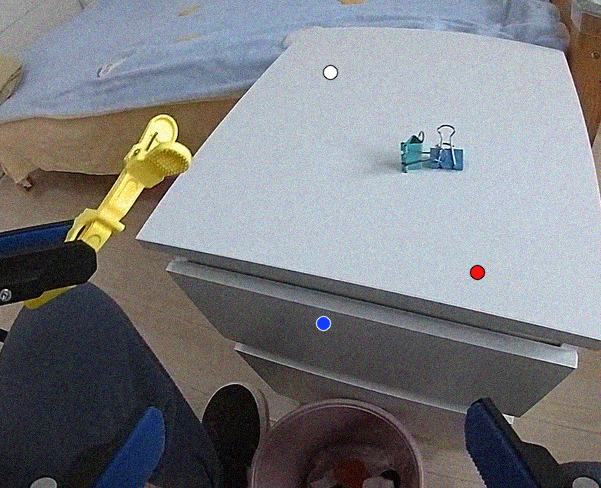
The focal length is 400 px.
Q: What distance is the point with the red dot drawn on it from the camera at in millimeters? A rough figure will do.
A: The camera is 217 millimeters from the point with the red dot drawn on it.
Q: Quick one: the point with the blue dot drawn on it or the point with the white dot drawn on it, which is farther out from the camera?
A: The point with the white dot drawn on it sits farther back.
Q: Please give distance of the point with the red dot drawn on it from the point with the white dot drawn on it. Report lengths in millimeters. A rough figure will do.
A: Close to 283 millimeters.
